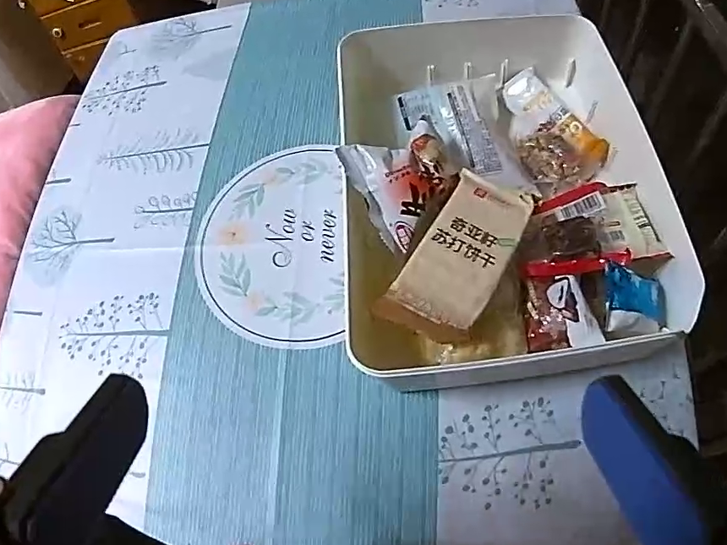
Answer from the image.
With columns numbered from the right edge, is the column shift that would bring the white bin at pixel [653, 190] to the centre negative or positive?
positive
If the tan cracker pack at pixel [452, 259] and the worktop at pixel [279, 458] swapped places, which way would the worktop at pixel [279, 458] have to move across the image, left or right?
right
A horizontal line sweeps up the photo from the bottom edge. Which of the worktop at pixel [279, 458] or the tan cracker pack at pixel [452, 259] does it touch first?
the worktop
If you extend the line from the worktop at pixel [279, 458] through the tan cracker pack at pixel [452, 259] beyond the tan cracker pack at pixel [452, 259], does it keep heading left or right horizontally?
right
